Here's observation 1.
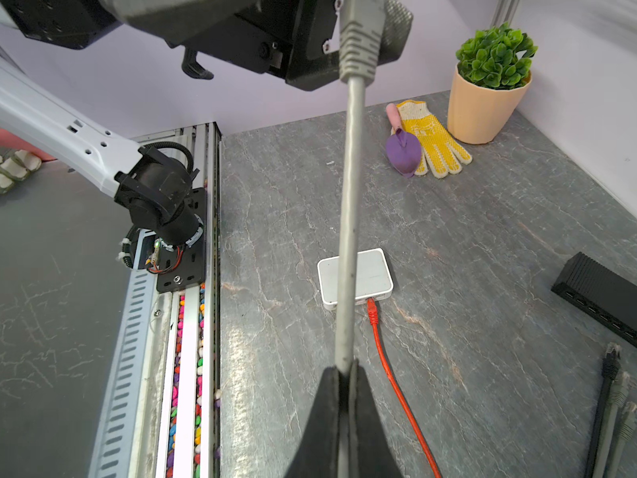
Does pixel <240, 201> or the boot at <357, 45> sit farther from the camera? pixel <240, 201>
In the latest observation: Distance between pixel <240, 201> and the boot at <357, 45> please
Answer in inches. 18.5 inches
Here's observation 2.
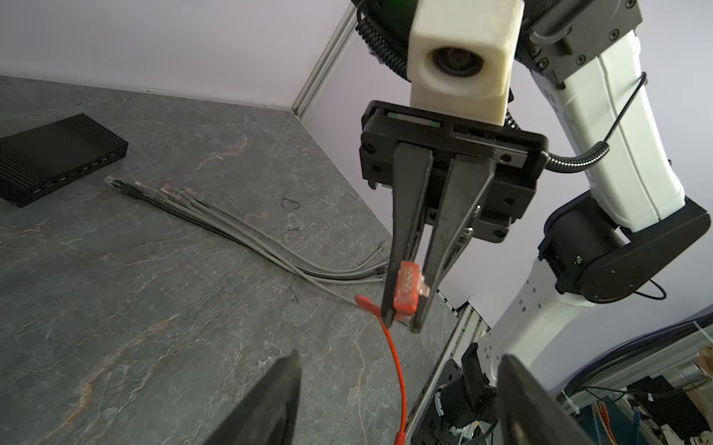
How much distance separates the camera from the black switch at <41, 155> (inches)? 16.0 inches
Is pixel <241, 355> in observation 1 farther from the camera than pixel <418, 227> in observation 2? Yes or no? yes
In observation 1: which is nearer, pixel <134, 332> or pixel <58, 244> pixel <134, 332>
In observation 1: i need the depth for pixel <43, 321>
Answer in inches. 17.3 inches
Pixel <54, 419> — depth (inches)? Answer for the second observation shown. 12.0 inches
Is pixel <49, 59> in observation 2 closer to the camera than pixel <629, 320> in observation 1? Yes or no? no
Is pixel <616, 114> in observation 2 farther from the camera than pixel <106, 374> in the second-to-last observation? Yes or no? no
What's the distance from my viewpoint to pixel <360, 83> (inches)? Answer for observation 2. 33.1 inches
